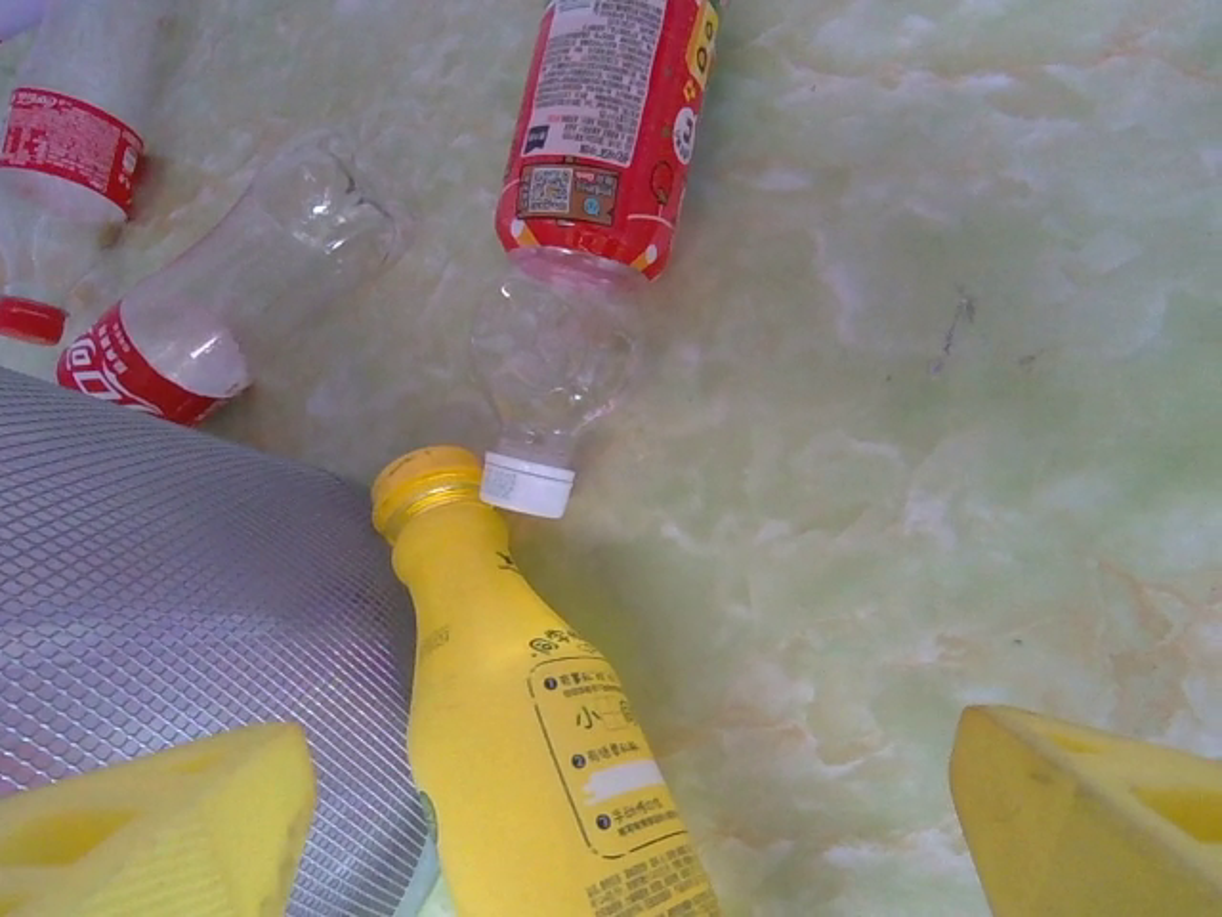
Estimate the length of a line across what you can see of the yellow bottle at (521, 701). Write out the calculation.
Real size: about 6.4 cm
Opposite edges: (408, 749), (609, 665)
Size in pixels = sqrt((609 - 408)^2 + (749 - 665)^2) = 218 px
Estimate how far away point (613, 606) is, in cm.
25.9
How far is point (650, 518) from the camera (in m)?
0.259
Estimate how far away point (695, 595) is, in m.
0.248
